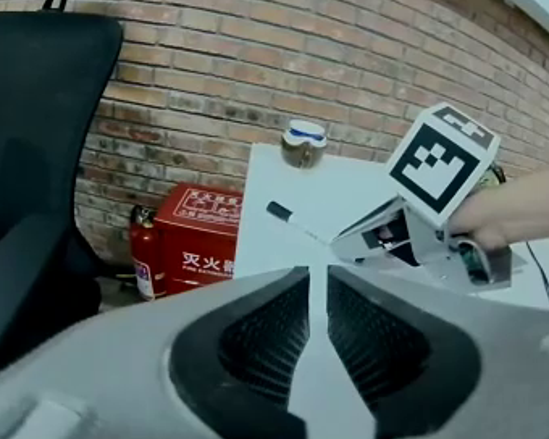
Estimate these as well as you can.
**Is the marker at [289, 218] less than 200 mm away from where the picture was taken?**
no

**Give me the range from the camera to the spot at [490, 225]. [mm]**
about 166 mm

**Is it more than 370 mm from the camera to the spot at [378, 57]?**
yes

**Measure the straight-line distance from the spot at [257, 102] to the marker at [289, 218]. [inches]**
about 17.8 in

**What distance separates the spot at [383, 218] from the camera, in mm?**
about 215 mm

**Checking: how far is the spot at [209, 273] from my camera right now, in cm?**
about 73.1 cm

